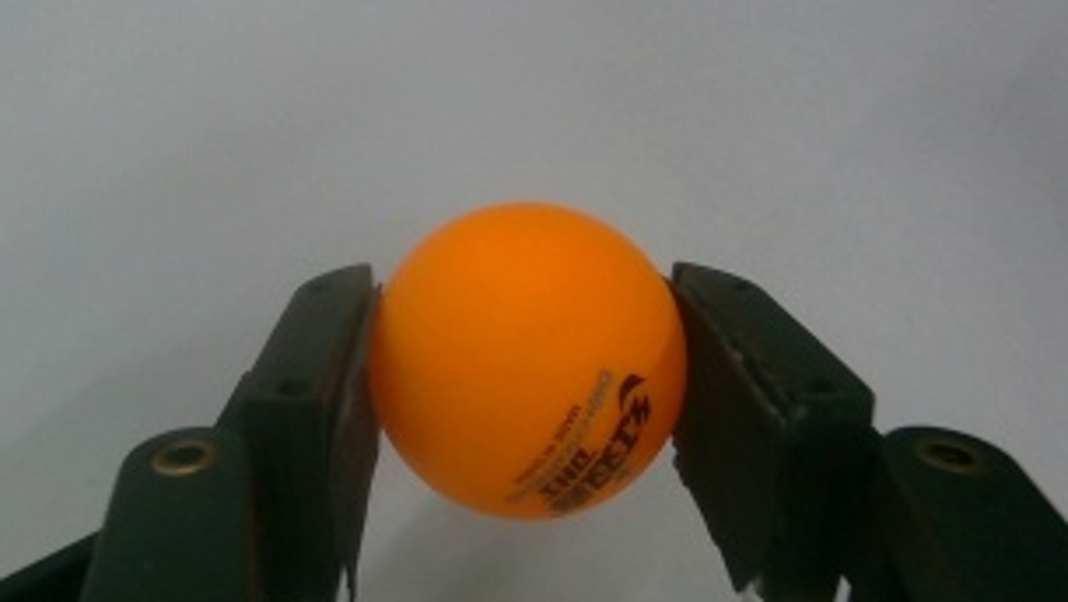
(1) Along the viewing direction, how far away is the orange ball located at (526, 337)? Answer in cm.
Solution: approximately 6.9 cm
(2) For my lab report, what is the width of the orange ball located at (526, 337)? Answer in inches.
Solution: approximately 1.3 in
